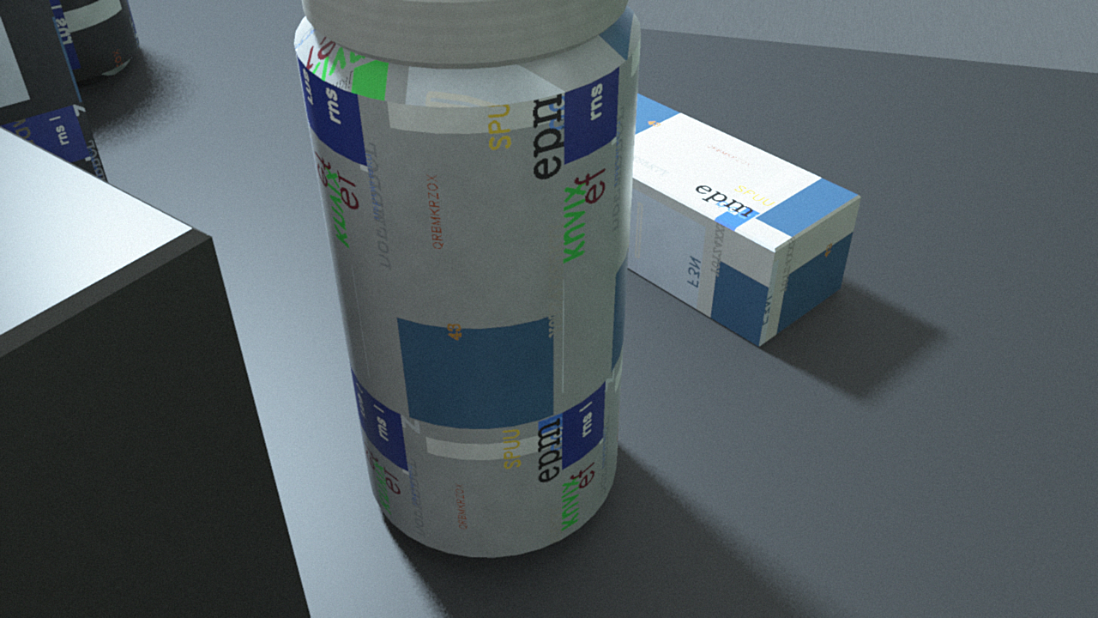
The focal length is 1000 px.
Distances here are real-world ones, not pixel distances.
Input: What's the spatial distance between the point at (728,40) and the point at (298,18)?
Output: They're about 23.2 centimeters apart.
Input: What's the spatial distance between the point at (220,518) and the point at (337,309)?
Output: They're about 15.5 centimeters apart.
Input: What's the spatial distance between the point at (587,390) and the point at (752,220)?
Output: They're about 11.0 centimeters apart.
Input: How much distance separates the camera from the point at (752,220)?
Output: 31.7 centimeters.
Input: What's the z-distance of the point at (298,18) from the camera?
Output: Close to 54.4 centimeters.
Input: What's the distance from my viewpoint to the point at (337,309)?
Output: The camera is 34.6 centimeters from the point at (337,309).
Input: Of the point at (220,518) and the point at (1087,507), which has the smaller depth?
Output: The point at (220,518), by the look of it.
